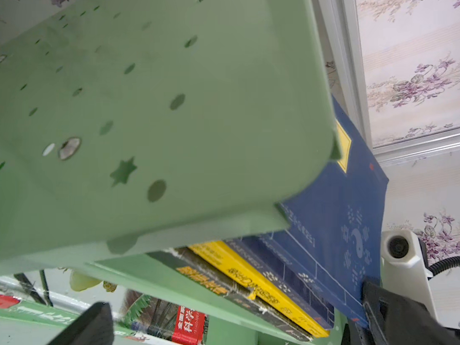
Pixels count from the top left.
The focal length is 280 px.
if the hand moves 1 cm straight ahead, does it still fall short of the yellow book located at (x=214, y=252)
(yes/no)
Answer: Yes
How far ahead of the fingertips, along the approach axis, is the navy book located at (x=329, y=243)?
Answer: Roughly 7.8 cm ahead of the tips.
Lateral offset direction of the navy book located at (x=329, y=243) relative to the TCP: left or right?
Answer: Right, that's it.
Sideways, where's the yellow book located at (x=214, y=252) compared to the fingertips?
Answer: Looks like 1.6 cm left.
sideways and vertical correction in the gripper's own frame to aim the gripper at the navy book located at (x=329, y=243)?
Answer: Shift 5.0 cm right and 4.5 cm down.
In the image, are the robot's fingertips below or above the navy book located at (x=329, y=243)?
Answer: The robot's fingertips appear below the navy book located at (x=329, y=243) in the image.
